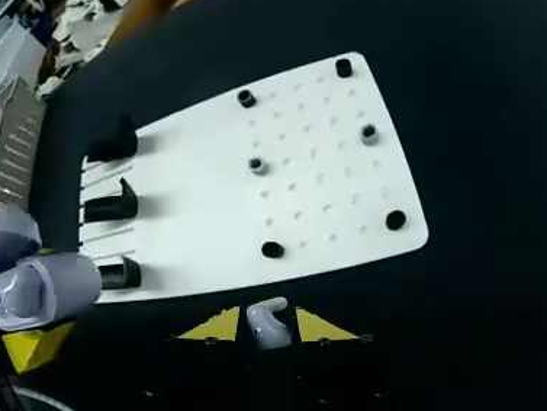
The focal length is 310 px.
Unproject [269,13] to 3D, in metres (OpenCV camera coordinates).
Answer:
(-0.004, -0.194, 0.267)

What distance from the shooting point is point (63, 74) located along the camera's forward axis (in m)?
0.84

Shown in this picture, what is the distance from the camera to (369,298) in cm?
18.4

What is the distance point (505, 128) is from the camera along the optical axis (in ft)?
0.57

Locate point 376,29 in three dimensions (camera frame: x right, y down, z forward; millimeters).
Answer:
(91, -153, 225)

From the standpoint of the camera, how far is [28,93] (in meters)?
0.34

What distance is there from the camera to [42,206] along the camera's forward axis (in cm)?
31.4

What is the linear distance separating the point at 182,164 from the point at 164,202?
0.112ft

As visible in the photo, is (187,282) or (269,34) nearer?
(187,282)

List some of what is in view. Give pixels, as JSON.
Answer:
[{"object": "small white earbud", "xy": [266, 323]}]

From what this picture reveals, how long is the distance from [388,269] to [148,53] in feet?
1.12

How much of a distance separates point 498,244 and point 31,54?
77.37 inches

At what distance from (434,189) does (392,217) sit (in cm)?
4.1

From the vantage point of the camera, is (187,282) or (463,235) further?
(187,282)

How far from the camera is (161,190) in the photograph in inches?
9.56

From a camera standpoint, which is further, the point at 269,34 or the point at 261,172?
the point at 269,34

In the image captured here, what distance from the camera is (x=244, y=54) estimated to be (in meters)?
0.26

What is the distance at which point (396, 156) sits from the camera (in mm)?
191
